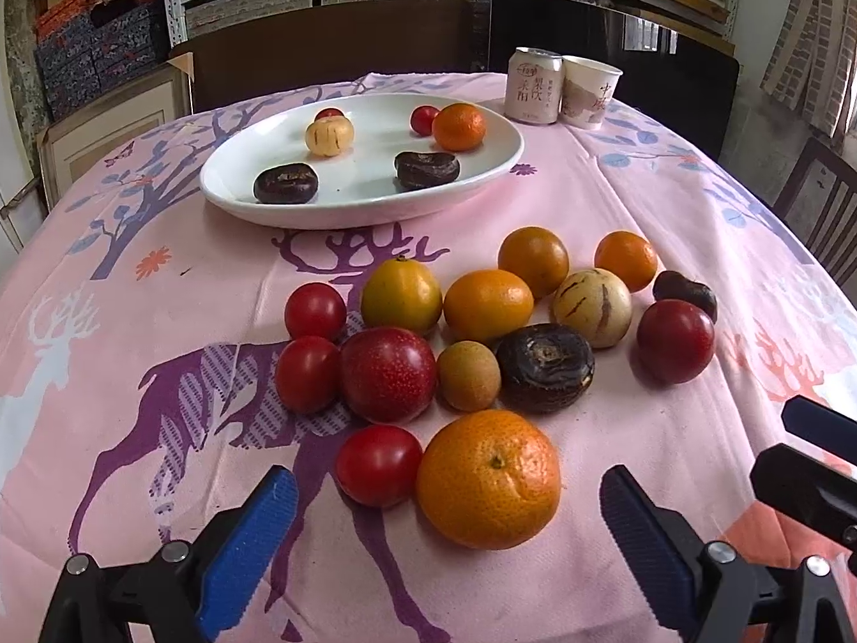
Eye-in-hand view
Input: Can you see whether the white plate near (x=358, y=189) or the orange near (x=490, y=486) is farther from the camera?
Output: the white plate
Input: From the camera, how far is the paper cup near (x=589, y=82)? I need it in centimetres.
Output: 33.6 cm
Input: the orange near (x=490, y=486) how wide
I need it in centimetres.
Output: 4.4 cm
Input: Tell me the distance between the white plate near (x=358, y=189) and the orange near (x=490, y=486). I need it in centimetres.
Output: 23.1 cm
